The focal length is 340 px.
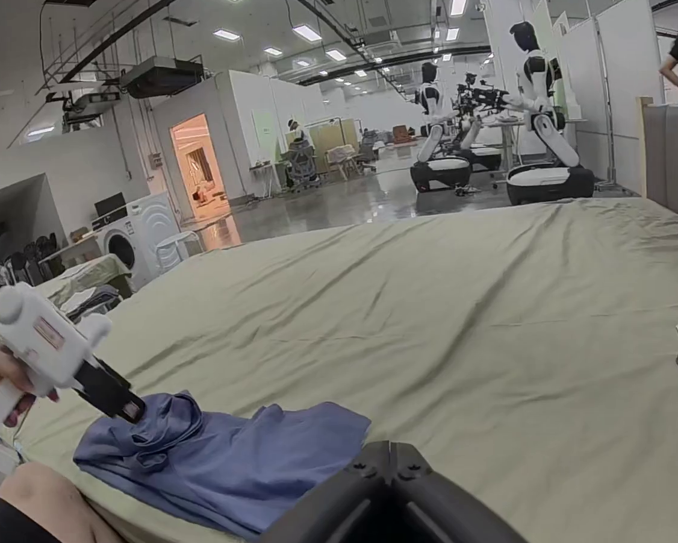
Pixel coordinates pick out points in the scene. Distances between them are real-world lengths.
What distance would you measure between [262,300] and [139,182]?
8.248 meters

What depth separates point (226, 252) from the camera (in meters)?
1.439

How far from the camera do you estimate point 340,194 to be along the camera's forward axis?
5.644 meters

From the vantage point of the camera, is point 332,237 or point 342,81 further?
point 342,81

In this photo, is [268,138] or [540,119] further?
[268,138]

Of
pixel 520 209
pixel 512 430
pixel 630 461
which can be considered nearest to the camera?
pixel 630 461

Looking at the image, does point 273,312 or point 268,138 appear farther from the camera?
point 268,138

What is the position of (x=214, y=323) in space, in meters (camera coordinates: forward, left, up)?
(0.742, 0.284, -0.112)

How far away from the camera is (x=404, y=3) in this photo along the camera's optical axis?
7068 millimetres

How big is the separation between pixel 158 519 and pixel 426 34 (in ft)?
32.065

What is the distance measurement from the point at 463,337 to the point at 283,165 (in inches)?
304.26

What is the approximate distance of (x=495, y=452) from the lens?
278mm

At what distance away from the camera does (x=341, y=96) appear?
7938 mm

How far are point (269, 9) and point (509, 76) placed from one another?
242.21 inches

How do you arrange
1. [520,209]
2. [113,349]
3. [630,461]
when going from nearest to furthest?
1. [630,461]
2. [113,349]
3. [520,209]

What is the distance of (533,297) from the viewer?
51.6 cm

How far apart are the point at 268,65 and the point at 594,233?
944.1 cm

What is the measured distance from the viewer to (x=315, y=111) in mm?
8131

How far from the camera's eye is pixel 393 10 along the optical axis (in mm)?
7251

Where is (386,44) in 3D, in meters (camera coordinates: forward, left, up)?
(7.692, -1.042, 5.929)

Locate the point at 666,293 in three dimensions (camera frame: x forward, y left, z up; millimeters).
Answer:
(397, -551, -24)

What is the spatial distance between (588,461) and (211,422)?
1.388 ft

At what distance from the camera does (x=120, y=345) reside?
776 millimetres
